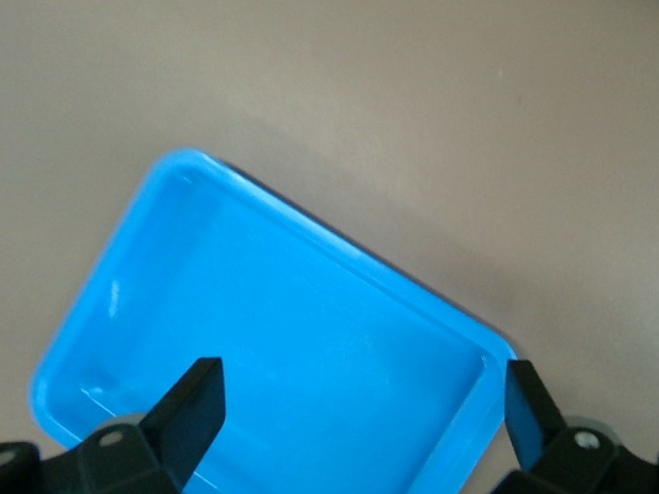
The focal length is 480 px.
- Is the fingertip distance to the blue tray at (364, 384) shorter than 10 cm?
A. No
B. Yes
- A
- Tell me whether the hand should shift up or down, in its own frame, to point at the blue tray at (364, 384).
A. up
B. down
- B
